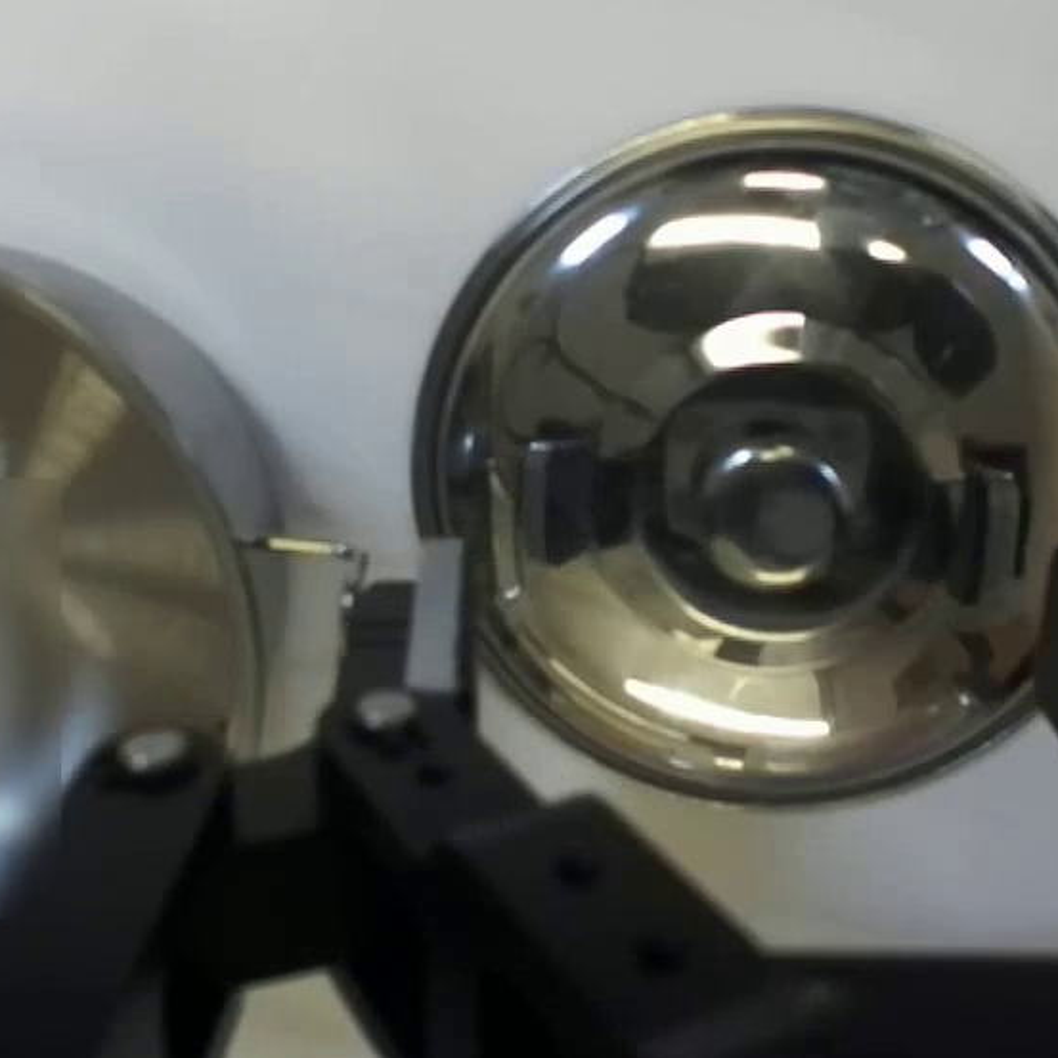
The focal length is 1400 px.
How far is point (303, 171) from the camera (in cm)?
19.0
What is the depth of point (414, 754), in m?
0.117
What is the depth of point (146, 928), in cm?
9.4
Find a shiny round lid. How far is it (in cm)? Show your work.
Position in the image: (783, 421)
Endpoints: (588, 751), (964, 151)
Size in pixels = sqrt((964 - 588)^2 + (751 - 151)^2) = 708 px
Physical size: about 9.3 cm
Depth = focal length * physical size / size in pixels = 1400 * 9.3 / 708 = 18.4 cm
